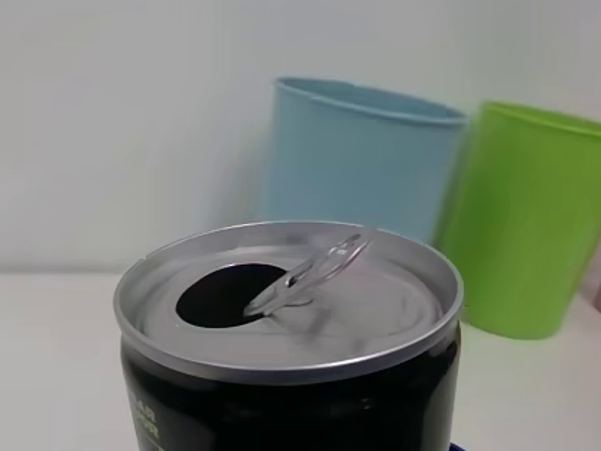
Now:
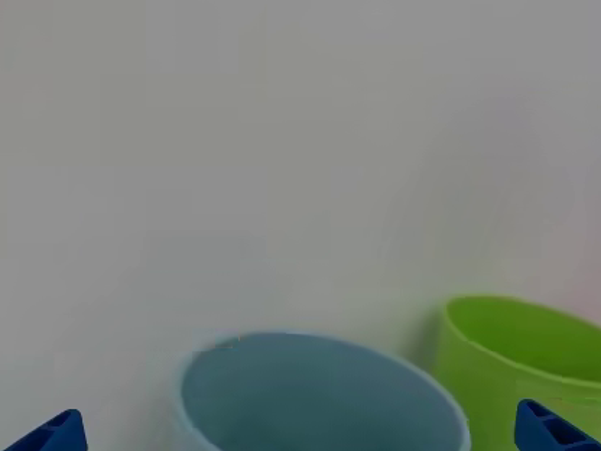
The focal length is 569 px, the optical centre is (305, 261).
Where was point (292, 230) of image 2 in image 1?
[361, 20]
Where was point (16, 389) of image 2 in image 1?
[160, 114]
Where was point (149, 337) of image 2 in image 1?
[251, 91]
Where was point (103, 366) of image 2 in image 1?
[218, 108]
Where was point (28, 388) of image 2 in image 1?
[167, 115]
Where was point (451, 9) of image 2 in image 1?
out of view
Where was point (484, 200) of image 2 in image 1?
[524, 18]
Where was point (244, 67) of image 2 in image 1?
out of view
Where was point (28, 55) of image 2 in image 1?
out of view
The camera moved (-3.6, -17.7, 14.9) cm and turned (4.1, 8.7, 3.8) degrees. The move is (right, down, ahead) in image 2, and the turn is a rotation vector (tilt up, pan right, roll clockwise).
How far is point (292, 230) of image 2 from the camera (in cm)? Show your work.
Same point in image 1: (361, 20)
Lens distortion: small
Without the rotation = (361, 20) rotated by (-4.1, -8.7, -3.8) degrees = (260, 67)
Parallax in y = 67 - 230 = -163 px
Pixels from centre = 67 - 261 = -194 px
Depth = (focal length * move down - pixels from centre * move ahead) / parallax = (569 * (-17.7) - (-194) * 14.9) / (-163) = (-10071.3 - (-2890.6)) / (-163) = -7180.7 / (-163) = 44.1 cm
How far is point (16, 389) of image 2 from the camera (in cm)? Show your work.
Same point in image 1: (160, 114)
Lens distortion: small
Without the rotation = (160, 114) rotated by (-4.1, -8.7, -3.8) degrees = (58, 163)
Parallax in y = 163 - 389 = -226 px
Pixels from centre = 163 - 261 = -98 px
Depth = (focal length * move down - pixels from centre * move ahead) / parallax = (569 * (-17.7) - (-98) * 14.9) / (-226) = (-10071.3 - (-1460.2)) / (-226) = -8611.1 / (-226) = 38.1 cm
